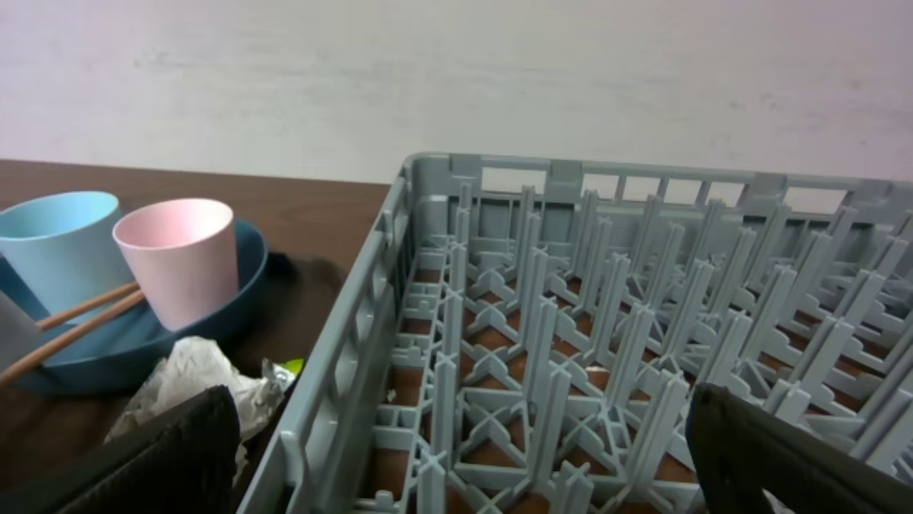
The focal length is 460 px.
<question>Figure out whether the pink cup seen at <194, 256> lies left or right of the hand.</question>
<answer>left</answer>
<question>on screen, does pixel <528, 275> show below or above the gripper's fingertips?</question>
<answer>above</answer>
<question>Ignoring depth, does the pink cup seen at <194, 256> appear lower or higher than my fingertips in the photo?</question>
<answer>higher</answer>
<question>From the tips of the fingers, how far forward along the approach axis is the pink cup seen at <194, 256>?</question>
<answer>about 20.2 centimetres</answer>
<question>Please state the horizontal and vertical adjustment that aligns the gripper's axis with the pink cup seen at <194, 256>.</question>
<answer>left: 17.1 centimetres; down: 5.5 centimetres</answer>
